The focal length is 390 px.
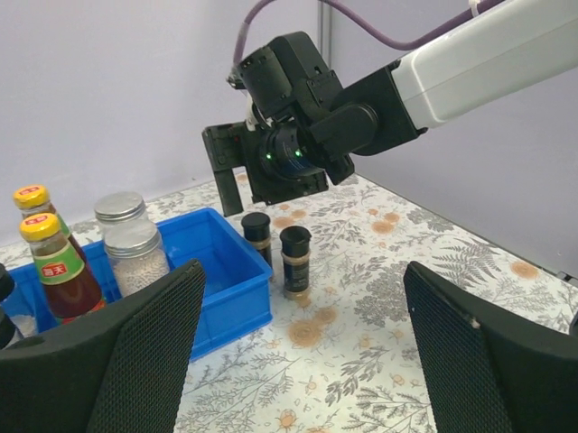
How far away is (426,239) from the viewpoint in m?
0.667

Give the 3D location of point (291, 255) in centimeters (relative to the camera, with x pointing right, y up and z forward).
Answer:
(0.4, -5.2, 51.4)

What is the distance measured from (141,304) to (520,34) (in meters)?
0.257

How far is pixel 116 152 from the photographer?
766mm

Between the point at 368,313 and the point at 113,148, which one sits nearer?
the point at 368,313

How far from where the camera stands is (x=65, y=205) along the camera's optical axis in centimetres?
75.2

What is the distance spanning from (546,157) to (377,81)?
476 millimetres

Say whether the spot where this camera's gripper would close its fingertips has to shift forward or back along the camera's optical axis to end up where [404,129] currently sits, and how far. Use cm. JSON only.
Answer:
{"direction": "forward", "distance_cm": 14.0}

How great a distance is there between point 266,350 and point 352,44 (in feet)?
2.271

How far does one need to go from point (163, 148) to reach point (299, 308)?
18.60 inches

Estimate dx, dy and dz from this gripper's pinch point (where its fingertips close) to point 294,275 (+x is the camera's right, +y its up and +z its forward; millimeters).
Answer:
(2, -61, 384)

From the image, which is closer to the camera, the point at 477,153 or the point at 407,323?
the point at 407,323

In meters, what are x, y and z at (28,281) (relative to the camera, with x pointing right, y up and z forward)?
(-0.330, -0.083, 0.508)

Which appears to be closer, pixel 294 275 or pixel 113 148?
pixel 294 275

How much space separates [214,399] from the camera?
0.432m

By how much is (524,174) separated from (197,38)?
65.1 cm

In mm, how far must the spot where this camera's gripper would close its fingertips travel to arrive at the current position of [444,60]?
192

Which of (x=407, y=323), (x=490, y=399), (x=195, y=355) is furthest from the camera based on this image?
(x=407, y=323)

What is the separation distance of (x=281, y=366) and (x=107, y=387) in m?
0.412

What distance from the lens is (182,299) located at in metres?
0.125

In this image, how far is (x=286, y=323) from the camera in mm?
520

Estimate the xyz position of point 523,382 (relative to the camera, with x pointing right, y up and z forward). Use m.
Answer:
(0.042, -0.030, 0.066)

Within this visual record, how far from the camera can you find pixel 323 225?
28.17 inches

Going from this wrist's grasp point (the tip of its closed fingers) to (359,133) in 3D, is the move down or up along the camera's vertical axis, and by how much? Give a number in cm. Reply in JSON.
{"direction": "up", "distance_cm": 8.6}

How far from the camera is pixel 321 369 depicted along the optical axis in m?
0.457

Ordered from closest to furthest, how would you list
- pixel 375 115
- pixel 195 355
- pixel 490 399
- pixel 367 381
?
pixel 490 399 → pixel 375 115 → pixel 367 381 → pixel 195 355

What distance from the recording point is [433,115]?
0.274 metres
